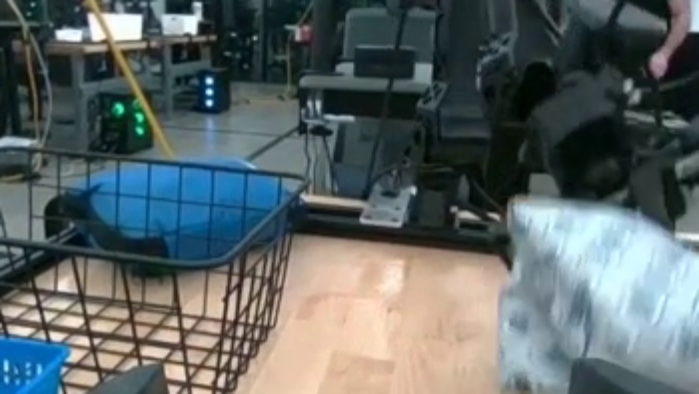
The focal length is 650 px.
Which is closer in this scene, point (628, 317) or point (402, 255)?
point (628, 317)

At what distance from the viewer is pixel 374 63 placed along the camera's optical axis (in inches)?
46.26

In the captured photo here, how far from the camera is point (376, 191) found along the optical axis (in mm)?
858

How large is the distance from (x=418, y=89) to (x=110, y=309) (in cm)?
70.3

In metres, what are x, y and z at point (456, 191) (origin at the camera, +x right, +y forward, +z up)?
(0.127, 0.789, 0.005)

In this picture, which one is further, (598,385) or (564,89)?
(564,89)

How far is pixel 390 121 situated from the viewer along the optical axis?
3.704ft

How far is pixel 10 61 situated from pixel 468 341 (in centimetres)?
401.3

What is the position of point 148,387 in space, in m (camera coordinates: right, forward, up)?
(-0.030, 0.092, -0.028)

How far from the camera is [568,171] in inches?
18.76

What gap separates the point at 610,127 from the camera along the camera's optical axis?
462mm

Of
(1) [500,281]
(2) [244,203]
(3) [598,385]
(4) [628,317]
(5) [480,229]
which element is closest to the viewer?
(3) [598,385]

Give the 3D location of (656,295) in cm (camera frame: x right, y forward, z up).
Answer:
(14.5, 31.2, -4.7)

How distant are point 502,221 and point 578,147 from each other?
0.309 meters

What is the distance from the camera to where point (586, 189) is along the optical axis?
0.474 m

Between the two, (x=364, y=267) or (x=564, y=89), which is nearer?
(x=564, y=89)

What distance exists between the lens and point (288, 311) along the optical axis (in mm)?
562

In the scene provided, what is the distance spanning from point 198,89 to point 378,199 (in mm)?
4166

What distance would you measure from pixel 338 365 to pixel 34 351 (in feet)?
0.708

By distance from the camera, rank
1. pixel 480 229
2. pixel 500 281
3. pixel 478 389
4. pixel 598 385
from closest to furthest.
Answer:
pixel 598 385 < pixel 478 389 < pixel 500 281 < pixel 480 229

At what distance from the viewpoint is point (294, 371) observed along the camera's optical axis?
466mm

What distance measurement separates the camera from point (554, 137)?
460 mm

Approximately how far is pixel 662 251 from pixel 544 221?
0.196 feet
